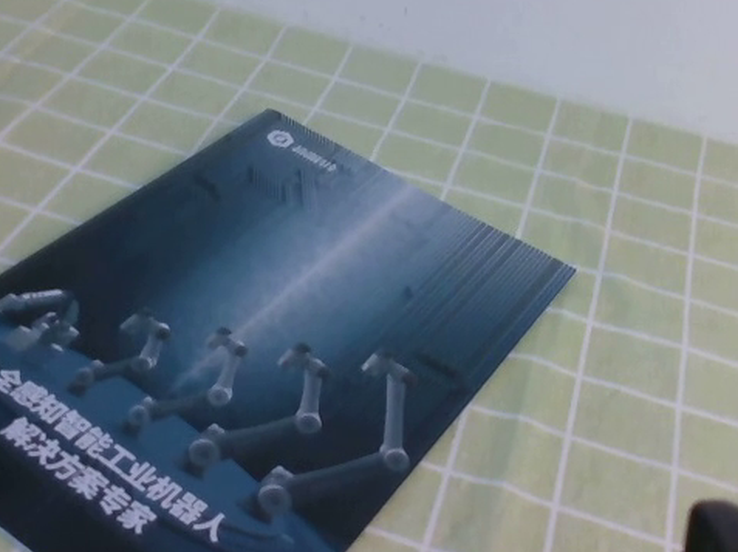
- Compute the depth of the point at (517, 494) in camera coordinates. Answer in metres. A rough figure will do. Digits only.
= 0.39
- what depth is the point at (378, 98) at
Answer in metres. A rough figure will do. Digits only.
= 0.60
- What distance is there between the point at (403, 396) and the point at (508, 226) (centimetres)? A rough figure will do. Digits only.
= 14
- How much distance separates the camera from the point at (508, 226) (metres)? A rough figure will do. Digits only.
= 0.52
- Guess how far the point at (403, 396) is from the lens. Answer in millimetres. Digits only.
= 421
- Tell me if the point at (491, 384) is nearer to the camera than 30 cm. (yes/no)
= no
